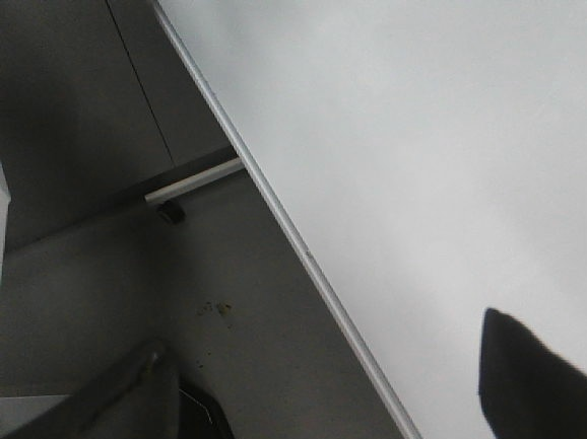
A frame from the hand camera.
The forward offset of the whiteboard at (427, 152) from the gripper's fingertips along the gripper's axis is 281 mm.
Aligning the TCP with the whiteboard at (427, 152) requires a shift to the right.
